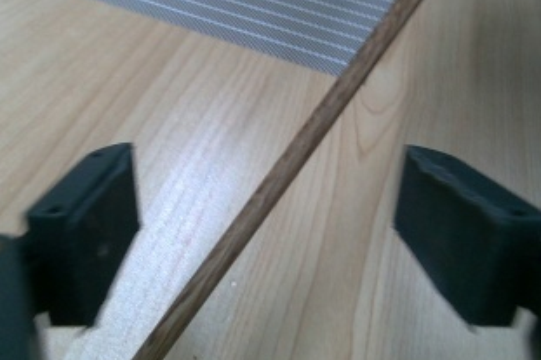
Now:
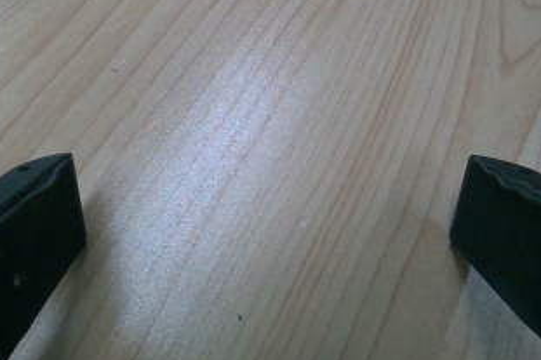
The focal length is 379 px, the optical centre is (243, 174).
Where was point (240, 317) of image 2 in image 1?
[195, 357]
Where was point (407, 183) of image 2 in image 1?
[302, 245]
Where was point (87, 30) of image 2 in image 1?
[64, 160]
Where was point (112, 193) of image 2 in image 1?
hidden
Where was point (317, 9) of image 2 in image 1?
[230, 128]
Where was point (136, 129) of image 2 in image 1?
hidden
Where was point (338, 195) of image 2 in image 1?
[256, 260]
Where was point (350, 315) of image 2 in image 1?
[271, 343]
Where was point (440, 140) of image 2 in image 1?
[322, 211]
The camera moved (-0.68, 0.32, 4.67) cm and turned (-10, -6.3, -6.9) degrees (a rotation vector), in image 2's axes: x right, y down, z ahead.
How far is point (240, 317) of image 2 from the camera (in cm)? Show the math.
Match in image 1: (195, 357)
Lens distortion: small
Corrected for the turn = (195, 357) rotated by (10, 6.3, 6.9) degrees = (222, 276)
Shift in y = 276 - 317 = -41 px
Pixels from centre = 276 - 174 = 102 px
Depth = (focal length * move down - pixels from centre * move ahead) / shift = (379 * 0.32 - 102 * 4.67) / (-41) = (121.28 - 476.34) / (-41) = -355.06 / (-41) = 8.7 cm
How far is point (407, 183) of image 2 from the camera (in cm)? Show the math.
Match in image 1: (302, 245)
Lens distortion: small
Corrected for the turn = (302, 245) rotated by (10, 6.3, 6.9) degrees = (339, 188)
Shift in x = 339 - 407 = -68 px
Pixels from centre = 339 - 243 = 96 px
Depth = (focal length * move right - pixels from centre * move ahead) / shift = (379 * (-0.68) - 96 * 4.67) / (-68) = (-257.72 - 448.32) / (-68) = -706.04 / (-68) = 10.4 cm
